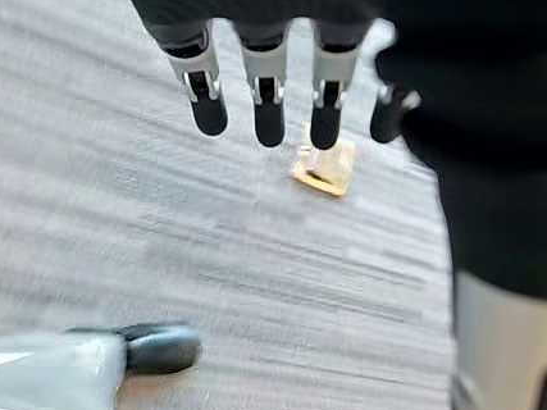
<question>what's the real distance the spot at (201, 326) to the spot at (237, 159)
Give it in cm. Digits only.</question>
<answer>26.2</answer>
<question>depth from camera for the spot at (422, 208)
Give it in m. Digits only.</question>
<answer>0.762</answer>
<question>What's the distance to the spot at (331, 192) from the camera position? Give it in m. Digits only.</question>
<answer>0.704</answer>
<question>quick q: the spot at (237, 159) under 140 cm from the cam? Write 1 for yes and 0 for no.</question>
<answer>1</answer>
